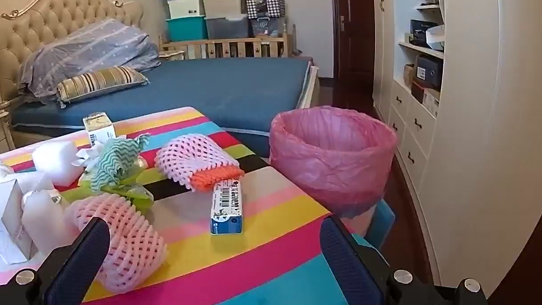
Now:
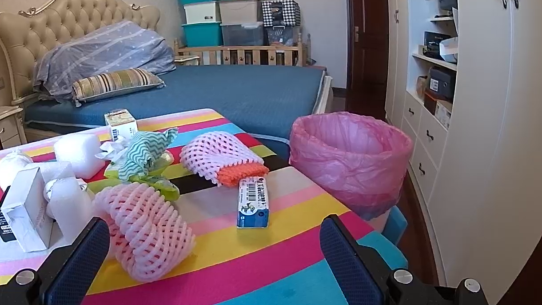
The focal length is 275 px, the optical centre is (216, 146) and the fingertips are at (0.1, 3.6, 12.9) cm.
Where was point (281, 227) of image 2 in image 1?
[257, 232]
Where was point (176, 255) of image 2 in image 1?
[147, 266]
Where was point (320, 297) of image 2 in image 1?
out of view
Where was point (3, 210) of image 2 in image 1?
out of view
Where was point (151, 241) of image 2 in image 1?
[119, 254]
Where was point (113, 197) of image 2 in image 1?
[80, 211]
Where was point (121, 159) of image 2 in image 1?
[94, 168]
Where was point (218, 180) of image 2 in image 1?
[192, 185]
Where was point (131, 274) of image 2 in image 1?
[105, 286]
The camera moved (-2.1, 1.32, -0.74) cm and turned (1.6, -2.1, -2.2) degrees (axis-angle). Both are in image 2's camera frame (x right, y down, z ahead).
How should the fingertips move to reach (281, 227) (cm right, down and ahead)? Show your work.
Match in image 1: (257, 232)
Lens distortion: too large to triangulate
Estimated depth ≈ 28.8 cm
Right of the camera ≈ 7.1 cm
Down from the camera ≈ 8.9 cm
From the fingertips = (right, down, depth) - fingertips = (7.1, 8.9, 28.8) - (0.1, 3.6, 12.9) = (7.0, 5.3, 15.9) cm
If I closed now, would that point be between the fingertips? no
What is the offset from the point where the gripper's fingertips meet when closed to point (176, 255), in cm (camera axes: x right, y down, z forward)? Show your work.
Match in image 1: (147, 266)
Lens distortion: too large to triangulate
Estimated depth ≈ 22.4 cm
Right of the camera ≈ -3.5 cm
Down from the camera ≈ 9.5 cm
From the fingertips = (right, down, depth) - fingertips = (-3.5, 9.5, 22.4) - (0.1, 3.6, 12.9) = (-3.6, 5.9, 9.5) cm
If I closed now, would that point be between the fingertips? no
